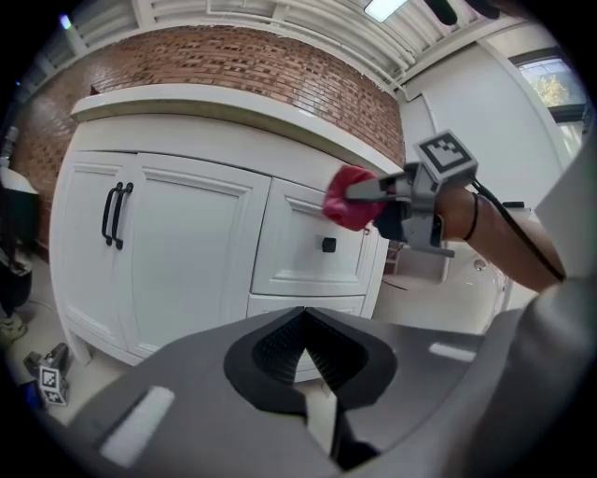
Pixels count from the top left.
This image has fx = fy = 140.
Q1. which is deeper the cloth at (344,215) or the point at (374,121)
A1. point at (374,121)

